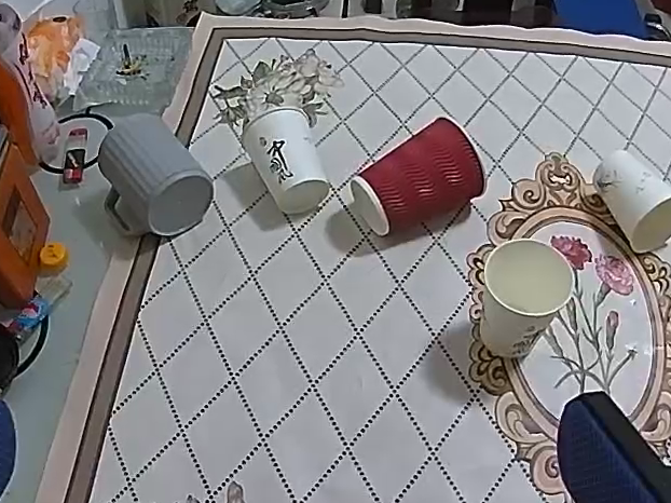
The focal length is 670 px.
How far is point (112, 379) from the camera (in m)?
0.539
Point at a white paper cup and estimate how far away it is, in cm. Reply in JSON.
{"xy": [639, 199], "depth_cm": 55.3}
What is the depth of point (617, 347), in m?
0.519
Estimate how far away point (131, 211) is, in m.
0.645
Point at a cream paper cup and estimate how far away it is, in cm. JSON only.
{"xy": [525, 296], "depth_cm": 48.0}
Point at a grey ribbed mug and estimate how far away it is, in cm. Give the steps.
Pixel: (155, 177)
Endpoints: (107, 131), (191, 229)
Apparent size = √((191 − 107)² + (229 − 131)²) = 129 px
Physical size ≈ 12.4 cm
Depth = focal length × physical size ÷ apparent size = 670 × 12.4 ÷ 129 = 64.4 cm
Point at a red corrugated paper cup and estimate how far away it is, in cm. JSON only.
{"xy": [418, 177], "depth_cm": 57.9}
